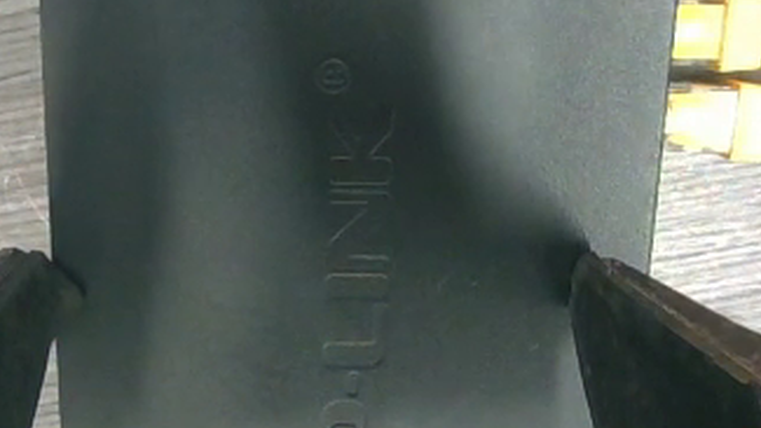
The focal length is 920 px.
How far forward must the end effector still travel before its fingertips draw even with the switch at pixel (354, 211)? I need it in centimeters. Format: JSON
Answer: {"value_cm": 0.8}
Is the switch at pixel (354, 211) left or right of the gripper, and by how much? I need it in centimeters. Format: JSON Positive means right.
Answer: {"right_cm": 0.7}
